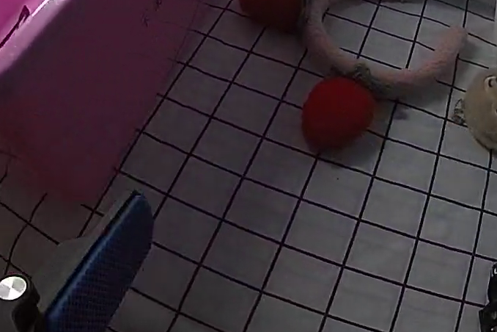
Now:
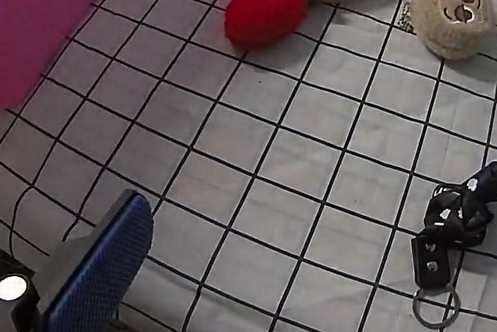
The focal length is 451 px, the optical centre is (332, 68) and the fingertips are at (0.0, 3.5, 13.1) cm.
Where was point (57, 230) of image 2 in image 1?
[157, 327]
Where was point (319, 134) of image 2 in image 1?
[395, 225]
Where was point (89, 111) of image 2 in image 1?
[174, 208]
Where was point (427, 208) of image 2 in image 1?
[489, 284]
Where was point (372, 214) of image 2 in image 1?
[444, 291]
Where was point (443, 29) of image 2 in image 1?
out of view
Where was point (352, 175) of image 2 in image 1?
[425, 260]
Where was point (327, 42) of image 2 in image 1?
[392, 138]
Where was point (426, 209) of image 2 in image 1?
[488, 284]
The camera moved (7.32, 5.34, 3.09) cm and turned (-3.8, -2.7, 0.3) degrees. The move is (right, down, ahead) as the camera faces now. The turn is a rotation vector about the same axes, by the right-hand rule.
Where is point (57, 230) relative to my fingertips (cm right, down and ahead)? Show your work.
Match in image 1: (157, 327)
Lens distortion: too large to triangulate
Depth ≈ 24.1 cm
Right of the camera ≈ -18.0 cm
Down from the camera ≈ 10.6 cm
Offset = (right, down, depth) − fingertips = (-18.0, 10.6, 24.1) − (0.0, 3.5, 13.1) = (-18.0, 7.1, 11.0) cm
Would closing now pinch that exact spot? no
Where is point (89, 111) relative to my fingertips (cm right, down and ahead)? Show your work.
Match in image 1: (174, 208)
Lens distortion: too large to triangulate
Depth ≈ 29.3 cm
Right of the camera ≈ -17.6 cm
Down from the camera ≈ 3.1 cm
Offset = (right, down, depth) − fingertips = (-17.6, 3.1, 29.3) − (0.0, 3.5, 13.1) = (-17.6, -0.4, 16.2) cm
Would closing now pinch that exact spot? no
